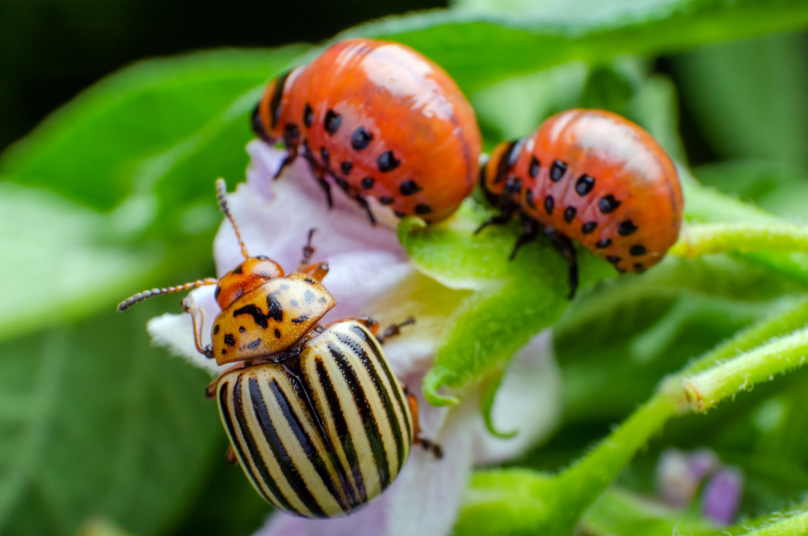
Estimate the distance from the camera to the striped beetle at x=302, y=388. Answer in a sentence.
The camera is separated from the striped beetle at x=302, y=388 by 0.043 m.
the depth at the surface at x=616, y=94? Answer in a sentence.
The z-distance from the camera to the surface at x=616, y=94 is 0.063 m.
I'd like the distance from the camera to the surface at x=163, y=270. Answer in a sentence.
From the lens, the surface at x=163, y=270 is about 0.063 m away.
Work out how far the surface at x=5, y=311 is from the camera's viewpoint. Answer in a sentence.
From the look of it, the surface at x=5, y=311 is 0.060 m from the camera.
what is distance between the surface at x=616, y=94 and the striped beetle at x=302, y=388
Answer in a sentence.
A straight line from the surface at x=616, y=94 to the striped beetle at x=302, y=388 would be 0.028 m long.
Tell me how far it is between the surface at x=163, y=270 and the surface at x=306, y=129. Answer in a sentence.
A string stretched from the surface at x=163, y=270 to the surface at x=306, y=129 would measure 0.018 m.
